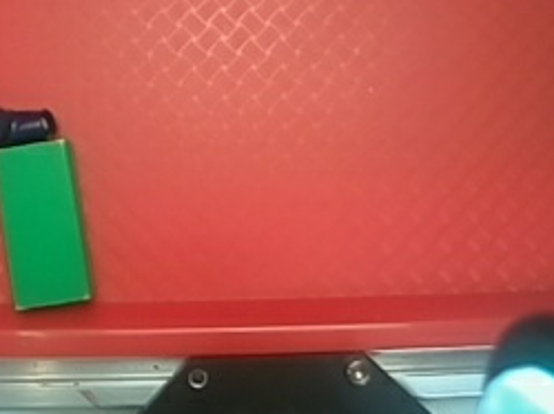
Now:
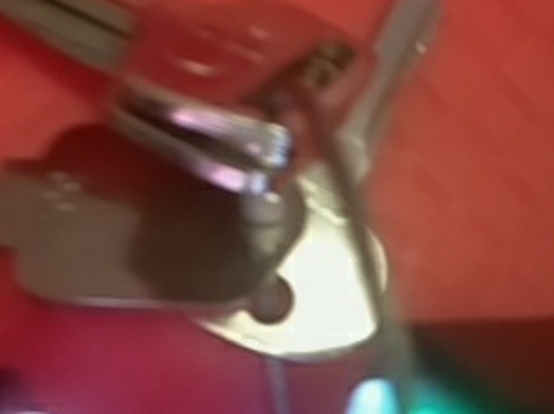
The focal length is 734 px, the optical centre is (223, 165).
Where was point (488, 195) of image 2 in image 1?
out of view
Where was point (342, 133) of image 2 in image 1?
out of view
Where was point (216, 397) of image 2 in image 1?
out of view
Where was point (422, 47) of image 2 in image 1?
out of view
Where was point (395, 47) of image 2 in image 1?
out of view
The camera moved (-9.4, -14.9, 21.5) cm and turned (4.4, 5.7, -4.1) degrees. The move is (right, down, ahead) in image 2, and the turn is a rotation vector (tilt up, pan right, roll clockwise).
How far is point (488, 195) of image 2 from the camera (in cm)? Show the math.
In image 1: out of view, so can't triangulate
Depth ~ 8.4 cm
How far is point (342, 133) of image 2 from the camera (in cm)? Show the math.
In image 1: out of view, so can't triangulate
Depth ~ 8.2 cm
